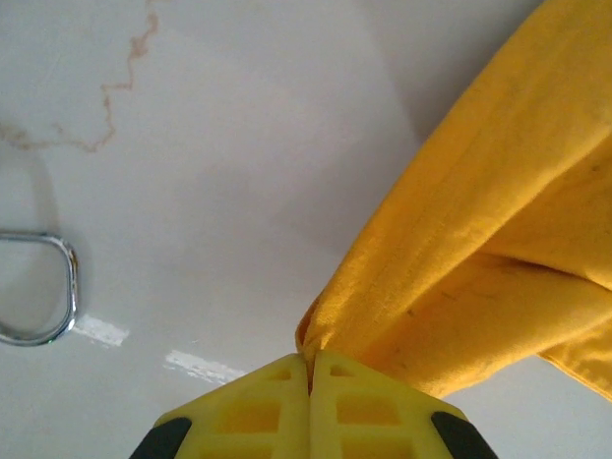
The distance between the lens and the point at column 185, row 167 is 158mm.
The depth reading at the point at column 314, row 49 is 164mm.
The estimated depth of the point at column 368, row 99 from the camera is 171mm.
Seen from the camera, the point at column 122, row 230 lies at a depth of 154mm.
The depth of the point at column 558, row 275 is 178mm.
